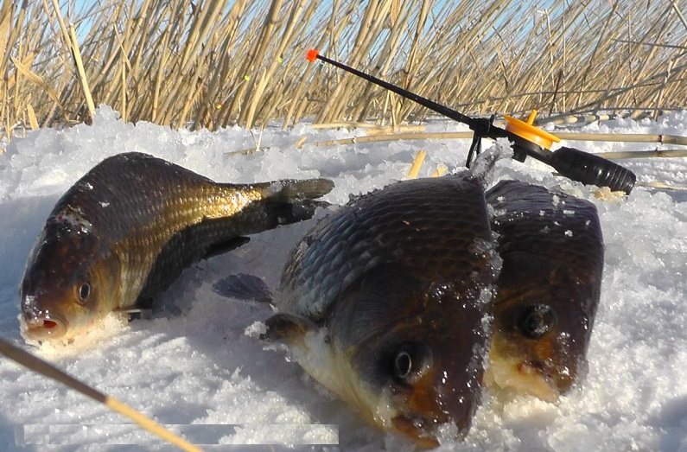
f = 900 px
Checking: how far is the fishing rod at (x=518, y=140) from my camera right now? 98cm
Which object, the black fishing rod handle at (x=592, y=169) or the spot at pixel (x=185, y=360), has more distance to the camera? the black fishing rod handle at (x=592, y=169)
Say the depth of the spot at pixel (x=210, y=347). 76cm
How much is the distance from the spot at pixel (x=620, y=308) to the fishing rod at (x=518, y=140)? 26cm
Which of the spot at pixel (x=439, y=262) and the spot at pixel (x=620, y=308) is at the greater distance from the camera? the spot at pixel (x=620, y=308)
how far is the black fishing rod handle at (x=592, y=169) from the spot at pixel (x=210, y=347) in real life 47cm
